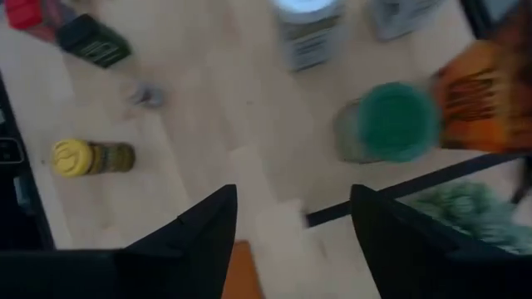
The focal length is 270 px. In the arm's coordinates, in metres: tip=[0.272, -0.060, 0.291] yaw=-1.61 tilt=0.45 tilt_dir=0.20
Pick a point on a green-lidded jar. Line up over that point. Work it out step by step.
Green-lidded jar: pixel (391, 118)
Where the gripper would land: (299, 178)
Error right in the image ≈ 0.057 m
Error up in the image ≈ 0.042 m
Image right, in the arm's axes = (cos(yaw), sin(yaw)) = (cos(-1.61), sin(-1.61)) = (-0.039, -0.999)
Image up, in the arm's axes = (-sin(yaw), cos(yaw)) = (0.999, -0.039)
Move = error right * image right + error up * image up = 0.057 * (-0.039, -0.999) + 0.042 * (0.999, -0.039) = (0.040, -0.059) m
New position = tip + move = (0.272, -0.060) + (0.040, -0.059) = (0.312, -0.119) m
Length of the move = sqrt(0.040^2 + (-0.059)^2) = 0.071 m
Lined up to begin with (within 0.02 m)? 0.071 >= 0.02, so no
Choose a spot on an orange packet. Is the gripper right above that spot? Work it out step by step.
Orange packet: pixel (478, 83)
Where the gripper would land: (299, 178)
Error right in the image ≈ 0.124 m
Error up in the image ≈ 0.071 m
Image right, in the arm's axes = (cos(yaw), sin(yaw)) = (cos(-1.61), sin(-1.61)) = (-0.039, -0.999)
Image up, in the arm's axes = (-sin(yaw), cos(yaw)) = (0.999, -0.039)
Move = error right * image right + error up * image up = 0.124 * (-0.039, -0.999) + 0.071 * (0.999, -0.039) = (0.066, -0.127) m
New position = tip + move = (0.272, -0.060) + (0.066, -0.127) = (0.338, -0.187) m
Length of the move = sqrt(0.066^2 + (-0.127)^2) = 0.143 m
Lined up (within 0.02 m)? 0.143 >= 0.02, so no
